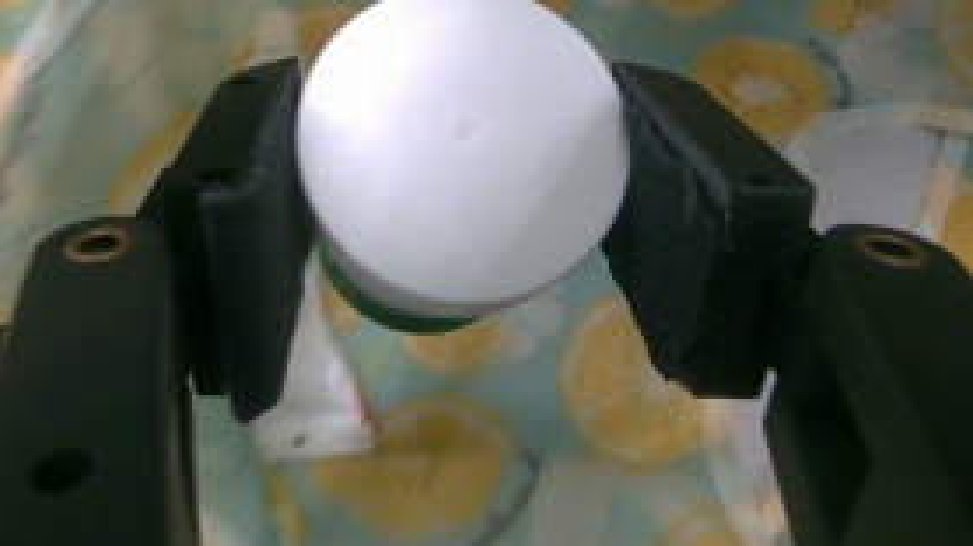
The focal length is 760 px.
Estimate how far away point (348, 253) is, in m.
0.081
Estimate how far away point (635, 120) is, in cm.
8.7
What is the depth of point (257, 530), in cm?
16.9
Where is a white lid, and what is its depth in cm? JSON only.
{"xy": [460, 120], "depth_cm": 8.3}
